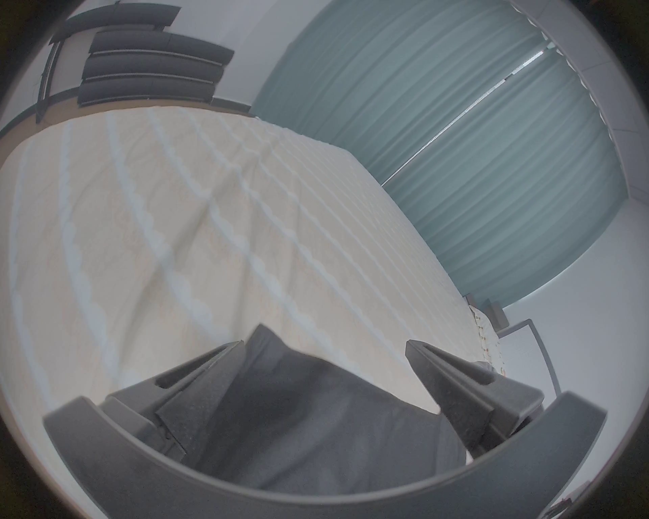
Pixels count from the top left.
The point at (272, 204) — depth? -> 255 millimeters.
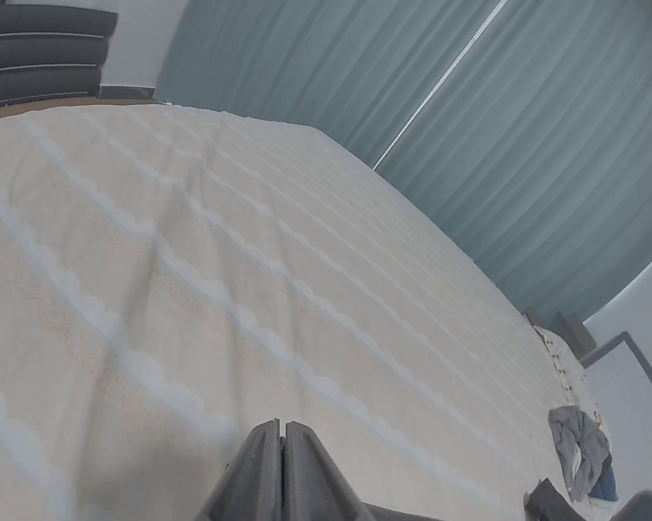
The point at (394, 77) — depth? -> 1222 millimeters.
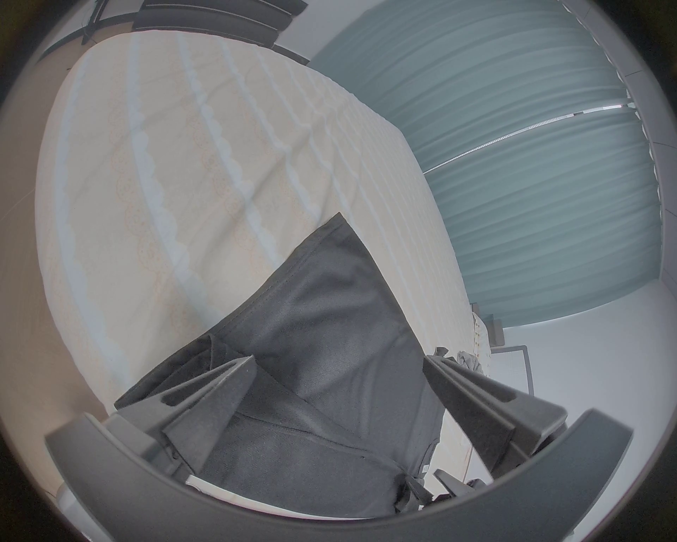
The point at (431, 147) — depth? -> 1156 millimeters.
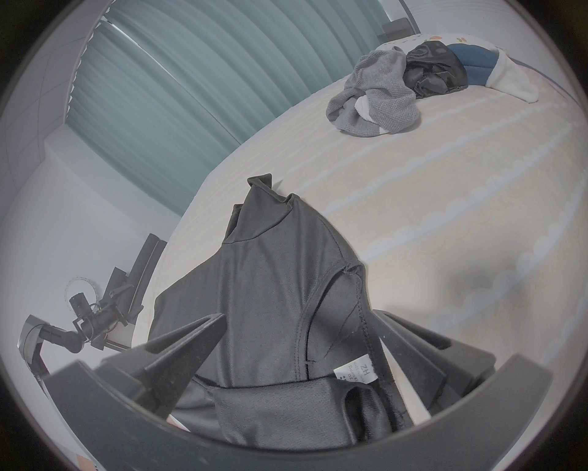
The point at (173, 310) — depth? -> 306 millimeters.
